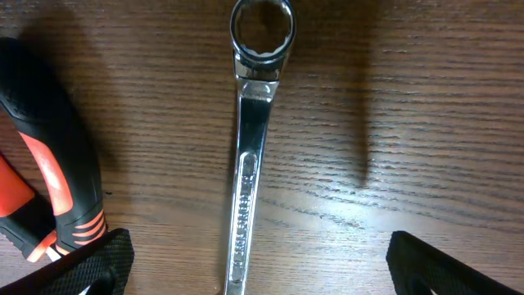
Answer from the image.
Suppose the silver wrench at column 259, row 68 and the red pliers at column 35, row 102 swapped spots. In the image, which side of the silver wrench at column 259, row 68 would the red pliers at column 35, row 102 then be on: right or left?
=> right
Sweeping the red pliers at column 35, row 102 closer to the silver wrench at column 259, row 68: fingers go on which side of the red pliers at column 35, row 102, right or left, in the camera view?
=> left
